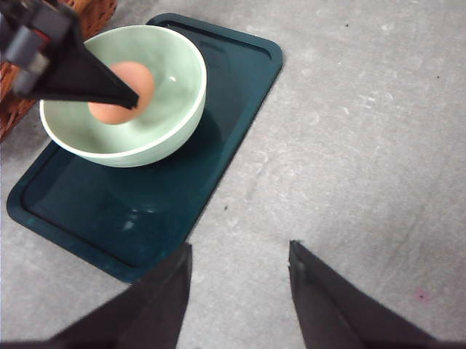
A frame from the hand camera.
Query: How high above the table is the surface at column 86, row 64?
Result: 10.9 centimetres
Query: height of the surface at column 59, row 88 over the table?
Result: 10.7 centimetres
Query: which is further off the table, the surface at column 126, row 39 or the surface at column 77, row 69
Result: the surface at column 77, row 69
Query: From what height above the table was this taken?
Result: 26.1 centimetres
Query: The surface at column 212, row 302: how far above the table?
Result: 0.0 centimetres
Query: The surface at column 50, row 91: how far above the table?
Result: 10.9 centimetres
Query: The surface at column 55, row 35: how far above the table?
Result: 13.6 centimetres
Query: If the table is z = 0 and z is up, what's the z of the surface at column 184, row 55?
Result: 5.3 centimetres
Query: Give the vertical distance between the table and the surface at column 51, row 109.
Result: 5.6 centimetres
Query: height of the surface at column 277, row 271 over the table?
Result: 0.0 centimetres
